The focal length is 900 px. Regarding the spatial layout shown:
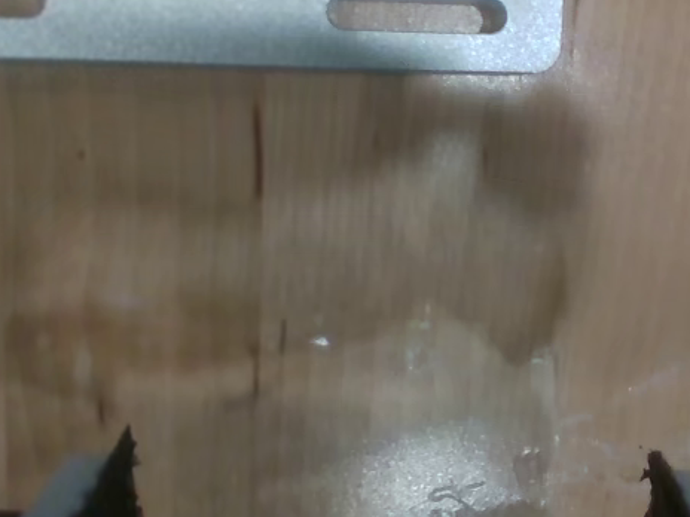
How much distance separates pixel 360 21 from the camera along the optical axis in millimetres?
160

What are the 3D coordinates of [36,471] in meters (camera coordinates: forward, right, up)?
(0.173, -0.057, -0.039)

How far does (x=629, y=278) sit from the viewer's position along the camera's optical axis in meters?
0.18

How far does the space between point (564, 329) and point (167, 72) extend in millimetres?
90

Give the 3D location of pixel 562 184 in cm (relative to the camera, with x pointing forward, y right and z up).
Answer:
(17.2, 4.2, 1.4)

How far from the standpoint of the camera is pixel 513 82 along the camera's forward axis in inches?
6.58

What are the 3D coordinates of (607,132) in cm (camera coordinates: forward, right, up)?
(17.1, 5.0, 2.4)

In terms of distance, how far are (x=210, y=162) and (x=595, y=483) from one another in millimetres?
101

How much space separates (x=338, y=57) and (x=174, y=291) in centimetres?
5.2

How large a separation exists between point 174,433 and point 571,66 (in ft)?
0.33

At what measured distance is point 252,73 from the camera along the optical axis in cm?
16.2

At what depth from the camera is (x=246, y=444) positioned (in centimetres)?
17.6

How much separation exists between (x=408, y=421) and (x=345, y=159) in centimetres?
5.3

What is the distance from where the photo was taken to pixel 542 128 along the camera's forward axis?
170mm

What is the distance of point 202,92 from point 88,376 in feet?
0.18

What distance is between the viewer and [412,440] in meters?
0.18

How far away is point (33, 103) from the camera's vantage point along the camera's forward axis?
0.525 ft

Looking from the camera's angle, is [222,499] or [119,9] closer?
[119,9]

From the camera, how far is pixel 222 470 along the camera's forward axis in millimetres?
177
